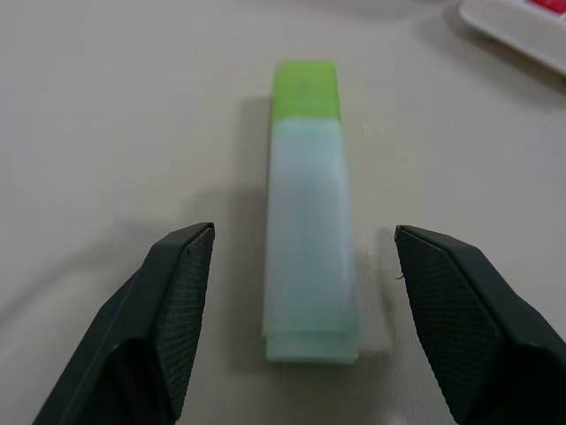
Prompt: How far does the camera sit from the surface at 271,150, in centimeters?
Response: 11.0

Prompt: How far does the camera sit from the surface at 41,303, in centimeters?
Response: 10.1

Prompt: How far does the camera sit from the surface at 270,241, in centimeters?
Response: 9.4

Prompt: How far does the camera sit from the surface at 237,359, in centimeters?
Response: 9.2

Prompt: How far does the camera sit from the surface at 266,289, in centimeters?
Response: 8.7

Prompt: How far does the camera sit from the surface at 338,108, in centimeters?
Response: 11.8

